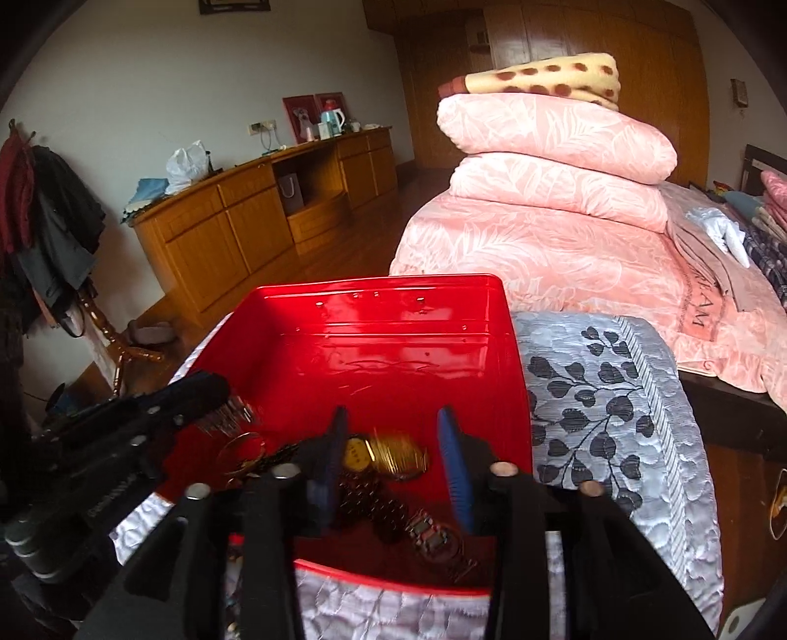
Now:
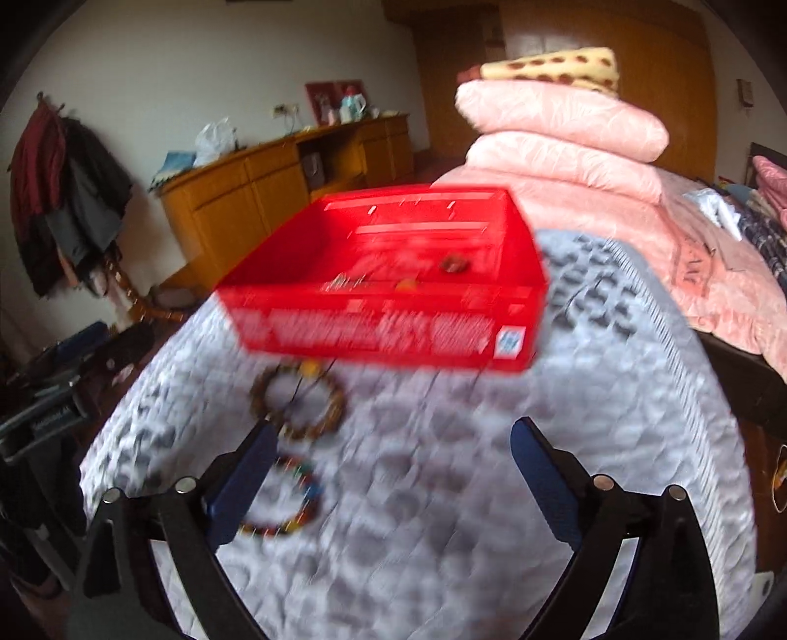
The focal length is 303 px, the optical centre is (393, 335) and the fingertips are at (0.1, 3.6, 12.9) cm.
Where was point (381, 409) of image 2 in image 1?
[324, 622]
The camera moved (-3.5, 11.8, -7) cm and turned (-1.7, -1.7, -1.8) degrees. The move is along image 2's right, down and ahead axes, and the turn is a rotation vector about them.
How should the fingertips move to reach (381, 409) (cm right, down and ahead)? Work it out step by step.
In image 1: (324, 622)
Lens distortion: too large to triangulate
Depth ≈ 19.1 cm
Right of the camera = (x − centre x) × depth ÷ focal length = (381 − 393) × 19.1 ÷ 303 = -0.8 cm
Down from the camera = (y − centre y) × depth ÷ focal length = (409 − 335) × 19.1 ÷ 303 = 4.7 cm
From the fingertips = (right, down, depth) − fingertips = (-0.8, 4.7, 19.1) − (0.1, 3.6, 12.9) = (-0.9, 1.1, 6.2) cm
Would the fingertips close on that exact spot? no
